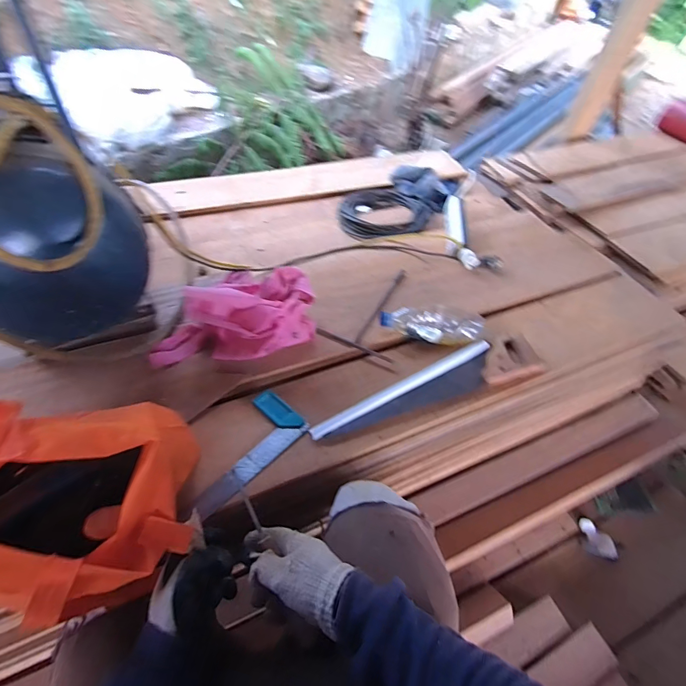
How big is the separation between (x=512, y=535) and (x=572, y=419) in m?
0.35

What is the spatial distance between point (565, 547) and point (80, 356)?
112.7cm

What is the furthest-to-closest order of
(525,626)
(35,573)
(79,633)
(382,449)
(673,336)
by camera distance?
1. (673,336)
2. (525,626)
3. (382,449)
4. (79,633)
5. (35,573)

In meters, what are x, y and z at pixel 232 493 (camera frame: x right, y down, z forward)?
(-0.177, 0.240, 0.634)

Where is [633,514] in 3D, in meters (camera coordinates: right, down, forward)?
(0.743, 0.439, 1.014)

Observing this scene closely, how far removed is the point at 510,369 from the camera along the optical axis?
81.5 centimetres

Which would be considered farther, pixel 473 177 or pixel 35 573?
pixel 473 177

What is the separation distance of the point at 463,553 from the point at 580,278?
75.7 centimetres

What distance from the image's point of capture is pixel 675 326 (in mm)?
1031

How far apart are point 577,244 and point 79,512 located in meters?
1.34

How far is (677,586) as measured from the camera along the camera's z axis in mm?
907

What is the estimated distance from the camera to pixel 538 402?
88.4cm

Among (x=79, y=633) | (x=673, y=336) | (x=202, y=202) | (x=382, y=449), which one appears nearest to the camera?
(x=79, y=633)

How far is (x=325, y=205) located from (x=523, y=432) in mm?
920

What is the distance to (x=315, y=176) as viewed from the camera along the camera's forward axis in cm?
139.3

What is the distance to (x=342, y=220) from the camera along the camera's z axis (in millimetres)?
1255

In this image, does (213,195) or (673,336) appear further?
(213,195)

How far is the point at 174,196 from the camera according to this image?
1.29 meters

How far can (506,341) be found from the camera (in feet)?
2.86

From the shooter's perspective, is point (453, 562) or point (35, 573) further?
point (453, 562)

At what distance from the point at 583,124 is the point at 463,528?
182.5cm

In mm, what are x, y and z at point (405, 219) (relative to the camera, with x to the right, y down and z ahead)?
(198, -391, 1252)

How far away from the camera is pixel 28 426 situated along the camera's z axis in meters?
0.45
